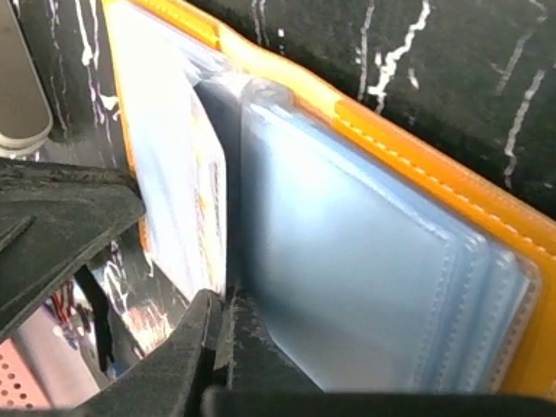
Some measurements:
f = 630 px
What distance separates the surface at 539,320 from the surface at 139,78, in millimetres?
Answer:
125
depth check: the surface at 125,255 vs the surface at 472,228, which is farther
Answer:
surface at 125,255
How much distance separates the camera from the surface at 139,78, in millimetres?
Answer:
174
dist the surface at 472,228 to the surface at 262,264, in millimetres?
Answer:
63
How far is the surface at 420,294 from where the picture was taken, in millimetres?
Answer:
105
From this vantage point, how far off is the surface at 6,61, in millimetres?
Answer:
291
